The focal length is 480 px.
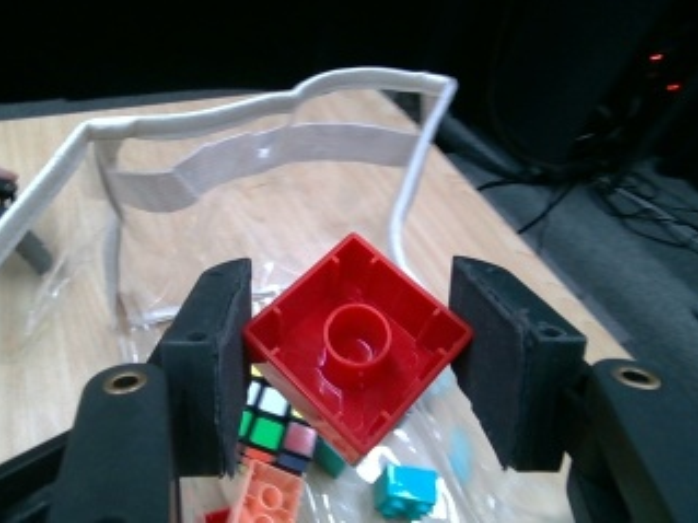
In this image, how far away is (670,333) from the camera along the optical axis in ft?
4.66

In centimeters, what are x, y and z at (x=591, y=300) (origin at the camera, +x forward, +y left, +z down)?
(144.4, -70.6, 11.5)

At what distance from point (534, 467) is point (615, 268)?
169.1cm

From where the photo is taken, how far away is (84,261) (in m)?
0.37

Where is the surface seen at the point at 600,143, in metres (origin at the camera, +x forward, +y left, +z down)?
(1.782, -0.902, -0.426)

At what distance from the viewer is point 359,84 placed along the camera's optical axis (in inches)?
9.59

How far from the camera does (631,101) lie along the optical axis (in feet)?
5.74

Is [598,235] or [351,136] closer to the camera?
[351,136]

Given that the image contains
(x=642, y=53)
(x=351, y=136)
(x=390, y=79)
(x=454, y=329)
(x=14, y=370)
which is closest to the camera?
(x=454, y=329)

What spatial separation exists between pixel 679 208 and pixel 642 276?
1.610ft

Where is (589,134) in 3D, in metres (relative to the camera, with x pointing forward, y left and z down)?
(1.724, -0.836, -0.443)

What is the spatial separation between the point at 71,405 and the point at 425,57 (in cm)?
151.4

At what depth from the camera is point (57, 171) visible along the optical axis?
152 mm

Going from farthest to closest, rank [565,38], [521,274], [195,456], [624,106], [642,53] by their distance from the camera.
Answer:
[624,106], [642,53], [565,38], [521,274], [195,456]

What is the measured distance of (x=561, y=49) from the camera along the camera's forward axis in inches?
57.19

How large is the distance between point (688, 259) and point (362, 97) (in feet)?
5.07

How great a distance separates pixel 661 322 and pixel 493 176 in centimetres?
69.0

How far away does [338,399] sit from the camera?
90 millimetres

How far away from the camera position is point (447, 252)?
465 millimetres

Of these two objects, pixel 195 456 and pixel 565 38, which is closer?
pixel 195 456

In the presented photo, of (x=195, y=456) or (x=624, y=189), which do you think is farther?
(x=624, y=189)

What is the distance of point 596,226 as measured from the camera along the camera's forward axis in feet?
5.54

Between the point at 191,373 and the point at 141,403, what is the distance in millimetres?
10
